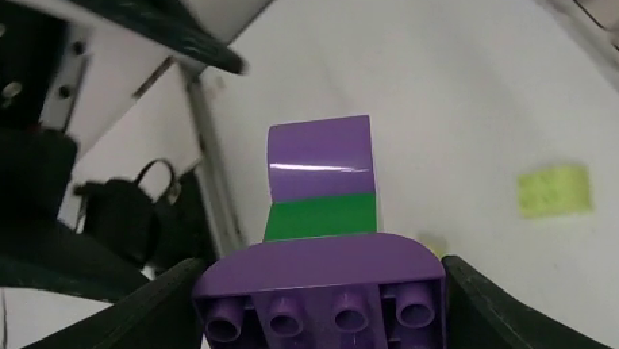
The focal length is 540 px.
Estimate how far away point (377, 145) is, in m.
0.514
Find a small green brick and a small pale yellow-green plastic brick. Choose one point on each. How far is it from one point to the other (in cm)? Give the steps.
Small green brick: pixel (333, 215), depth ≈ 15.3 cm
Small pale yellow-green plastic brick: pixel (554, 190), depth ≈ 38.3 cm
Difference across the image ≈ 15.5 cm
Depth difference = 38.3 - 15.3 = 23.0 cm
Straight-line distance = sqrt(difference across the image^2 + depth difference^2) = sqrt(15.5^2 + 23.0^2) = 27.7 cm
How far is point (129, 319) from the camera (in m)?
0.098
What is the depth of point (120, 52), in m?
0.760
